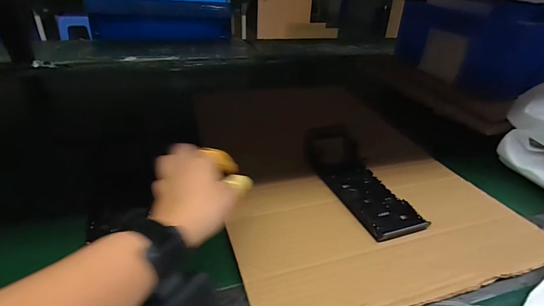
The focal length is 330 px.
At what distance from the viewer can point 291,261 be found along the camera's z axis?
366mm

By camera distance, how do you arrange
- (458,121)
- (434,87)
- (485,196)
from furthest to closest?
(434,87) → (458,121) → (485,196)

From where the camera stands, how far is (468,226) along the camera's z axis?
0.418 metres

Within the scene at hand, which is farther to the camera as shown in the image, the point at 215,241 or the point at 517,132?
the point at 517,132

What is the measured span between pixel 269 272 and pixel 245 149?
278 millimetres

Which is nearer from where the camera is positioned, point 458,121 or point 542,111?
point 542,111

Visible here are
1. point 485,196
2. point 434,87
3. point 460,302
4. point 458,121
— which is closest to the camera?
point 460,302

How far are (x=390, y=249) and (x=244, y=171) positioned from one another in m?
0.267

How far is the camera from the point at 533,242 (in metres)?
0.393

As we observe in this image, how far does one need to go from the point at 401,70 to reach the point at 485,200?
42.8 cm

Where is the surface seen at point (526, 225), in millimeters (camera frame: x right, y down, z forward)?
(329, 94, 422)

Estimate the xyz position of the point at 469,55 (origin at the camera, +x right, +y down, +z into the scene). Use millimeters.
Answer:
(419, -207, 691)

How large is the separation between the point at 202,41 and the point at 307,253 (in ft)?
4.385

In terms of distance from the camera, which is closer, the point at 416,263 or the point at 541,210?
the point at 416,263

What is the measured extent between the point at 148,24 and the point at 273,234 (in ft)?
4.700

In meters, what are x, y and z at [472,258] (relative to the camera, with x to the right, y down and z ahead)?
(0.226, 0.119, 0.368)

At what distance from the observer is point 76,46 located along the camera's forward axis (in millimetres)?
1045

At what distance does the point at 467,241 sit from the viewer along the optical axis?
0.394 meters

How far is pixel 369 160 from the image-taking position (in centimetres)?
54.8

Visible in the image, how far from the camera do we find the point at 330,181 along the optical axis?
1.538 ft

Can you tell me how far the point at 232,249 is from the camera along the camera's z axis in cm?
36.9

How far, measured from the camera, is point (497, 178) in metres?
0.534

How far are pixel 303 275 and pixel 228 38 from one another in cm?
146.2
